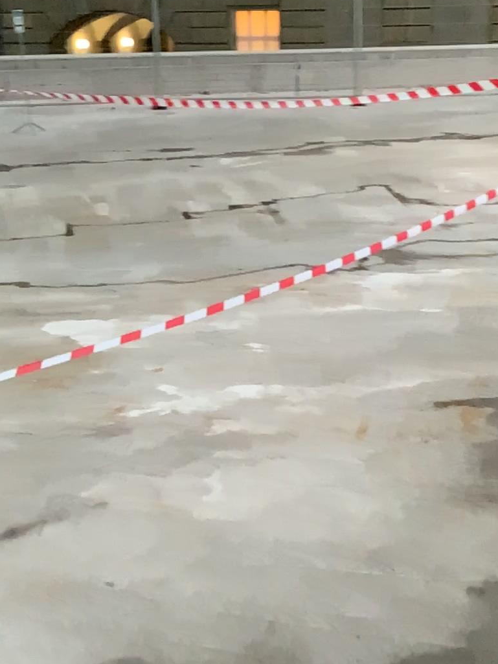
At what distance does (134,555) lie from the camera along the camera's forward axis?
3148mm

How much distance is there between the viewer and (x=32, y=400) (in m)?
4.48

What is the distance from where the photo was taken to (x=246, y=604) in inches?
112

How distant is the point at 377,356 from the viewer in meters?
4.82

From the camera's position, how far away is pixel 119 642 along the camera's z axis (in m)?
2.70

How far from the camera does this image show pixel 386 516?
3.28 m

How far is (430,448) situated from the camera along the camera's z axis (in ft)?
12.4

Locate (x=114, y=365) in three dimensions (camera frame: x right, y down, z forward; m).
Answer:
(-0.63, 0.16, 4.88)

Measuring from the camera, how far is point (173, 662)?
103 inches

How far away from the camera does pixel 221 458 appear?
150 inches
